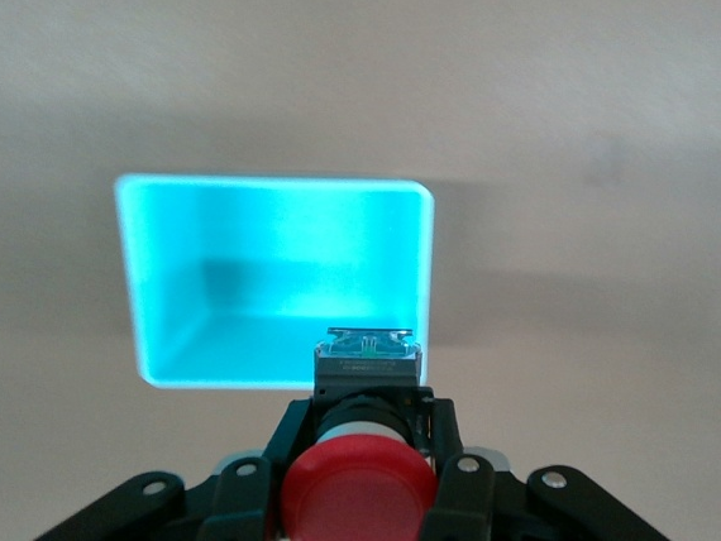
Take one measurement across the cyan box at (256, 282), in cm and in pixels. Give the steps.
Real size ≈ 15.6 cm
Endpoints: (126, 280), (430, 286)
Apparent size = √((430 − 126)² + (286 − 280)²) = 304 px
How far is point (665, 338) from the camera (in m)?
0.34
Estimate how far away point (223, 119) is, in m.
0.29
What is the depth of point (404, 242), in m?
0.31
